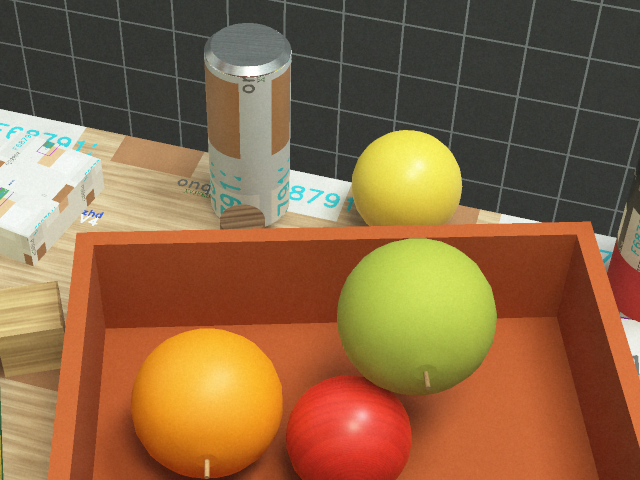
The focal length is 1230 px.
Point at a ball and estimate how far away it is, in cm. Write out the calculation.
Location: (406, 181)
Edges: (352, 178), (460, 178)
Size in the image = 460 - 352 = 108 px
Real size ≈ 6.9 cm
Depth = focal length * real size / size in the image = 1230 * 6.9 / 108 = 78.6 cm
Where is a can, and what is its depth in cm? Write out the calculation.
Location: (249, 118)
Edges: (247, 23), (247, 204)
Size in the image = 204 - 23 = 181 px
Real size ≈ 11.8 cm
Depth = focal length * real size / size in the image = 1230 * 11.8 / 181 = 80.2 cm
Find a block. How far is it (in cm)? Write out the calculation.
Location: (31, 328)
Edges: (24, 286), (37, 371)
Size in the image = sqrt((37 - 24)^2 + (371 - 286)^2) = 86 px
Real size ≈ 5.1 cm
Depth = focal length * real size / size in the image = 1230 * 5.1 / 86 = 72.9 cm
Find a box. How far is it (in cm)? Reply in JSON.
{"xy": [42, 193], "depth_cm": 80.1}
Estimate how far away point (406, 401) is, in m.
0.716
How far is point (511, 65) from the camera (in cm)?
112.2
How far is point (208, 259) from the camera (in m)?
0.713
